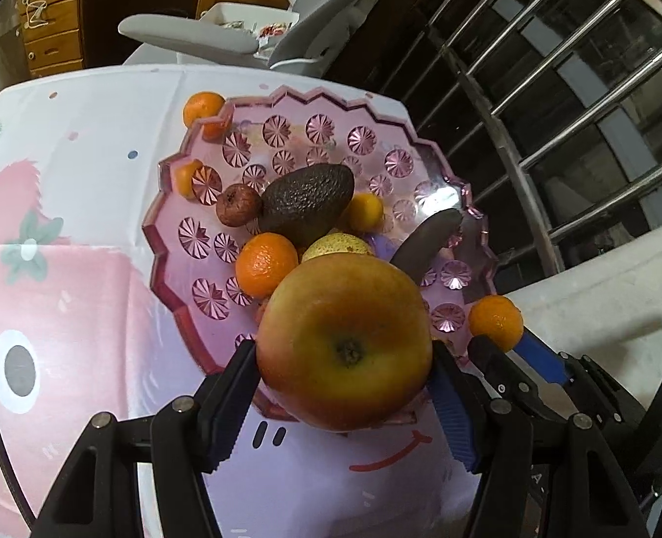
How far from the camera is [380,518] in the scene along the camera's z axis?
19.4 cm

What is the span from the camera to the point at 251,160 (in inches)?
9.19

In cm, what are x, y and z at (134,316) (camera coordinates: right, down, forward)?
(-14.7, 3.5, 19.0)

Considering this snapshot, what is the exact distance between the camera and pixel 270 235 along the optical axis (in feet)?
0.635

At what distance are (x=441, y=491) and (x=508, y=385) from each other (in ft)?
0.599

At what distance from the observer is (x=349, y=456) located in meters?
0.209

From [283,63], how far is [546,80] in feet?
1.446

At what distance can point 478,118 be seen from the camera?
0.437 m

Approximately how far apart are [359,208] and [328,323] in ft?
0.590

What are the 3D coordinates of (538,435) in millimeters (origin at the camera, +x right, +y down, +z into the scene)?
(60, 49, 62)

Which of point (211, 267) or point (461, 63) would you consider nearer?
point (211, 267)

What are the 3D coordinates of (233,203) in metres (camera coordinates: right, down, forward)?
(-0.066, -0.044, 0.194)

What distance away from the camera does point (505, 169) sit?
0.396 meters

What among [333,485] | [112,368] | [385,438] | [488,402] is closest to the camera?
[488,402]

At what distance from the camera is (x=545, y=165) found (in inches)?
13.49

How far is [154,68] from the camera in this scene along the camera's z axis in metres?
0.271

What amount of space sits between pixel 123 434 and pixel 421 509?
0.893 ft

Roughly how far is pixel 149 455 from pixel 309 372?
0.058 metres

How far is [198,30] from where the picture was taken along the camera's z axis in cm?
30.1

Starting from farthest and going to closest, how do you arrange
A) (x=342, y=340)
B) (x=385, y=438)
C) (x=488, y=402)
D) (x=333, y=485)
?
1. (x=385, y=438)
2. (x=333, y=485)
3. (x=342, y=340)
4. (x=488, y=402)

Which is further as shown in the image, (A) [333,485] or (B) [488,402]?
(A) [333,485]

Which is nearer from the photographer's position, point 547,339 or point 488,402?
point 488,402

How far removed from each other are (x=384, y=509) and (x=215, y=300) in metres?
0.225
